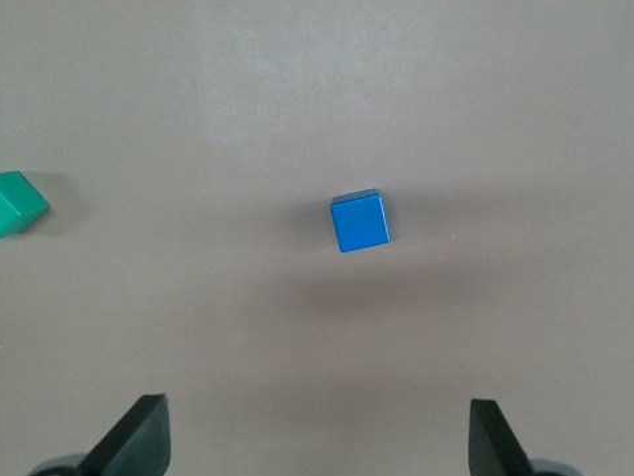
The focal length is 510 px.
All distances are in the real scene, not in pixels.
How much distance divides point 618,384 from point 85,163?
63.4 cm

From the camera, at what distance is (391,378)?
57.8 cm

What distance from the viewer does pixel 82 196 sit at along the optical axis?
55.3 cm

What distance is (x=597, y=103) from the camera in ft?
1.625

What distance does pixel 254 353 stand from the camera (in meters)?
0.582

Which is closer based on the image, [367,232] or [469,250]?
[367,232]

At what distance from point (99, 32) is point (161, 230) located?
8.11 inches

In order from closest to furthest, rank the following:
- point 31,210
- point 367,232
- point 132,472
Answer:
point 132,472
point 367,232
point 31,210

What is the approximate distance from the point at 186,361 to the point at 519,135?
437mm

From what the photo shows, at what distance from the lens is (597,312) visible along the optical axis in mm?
544

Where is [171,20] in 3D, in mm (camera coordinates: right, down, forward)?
(-143, -214, 507)

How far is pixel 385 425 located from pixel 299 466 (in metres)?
0.114

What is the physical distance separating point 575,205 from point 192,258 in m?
0.412

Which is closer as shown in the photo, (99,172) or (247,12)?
(247,12)

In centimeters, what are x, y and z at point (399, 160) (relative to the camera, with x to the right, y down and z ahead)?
(8.6, -8.0, 52.2)

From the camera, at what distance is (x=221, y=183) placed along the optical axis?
54.1cm

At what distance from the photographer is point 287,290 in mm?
562

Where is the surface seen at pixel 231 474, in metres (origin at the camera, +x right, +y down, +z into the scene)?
(-0.100, 0.278, 0.618)

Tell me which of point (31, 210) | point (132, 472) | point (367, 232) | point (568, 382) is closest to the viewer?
point (132, 472)

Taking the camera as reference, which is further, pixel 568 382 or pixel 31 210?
pixel 568 382

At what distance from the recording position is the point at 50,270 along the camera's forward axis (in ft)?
1.885

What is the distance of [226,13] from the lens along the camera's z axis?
0.502 metres

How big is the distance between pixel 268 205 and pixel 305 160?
61 millimetres
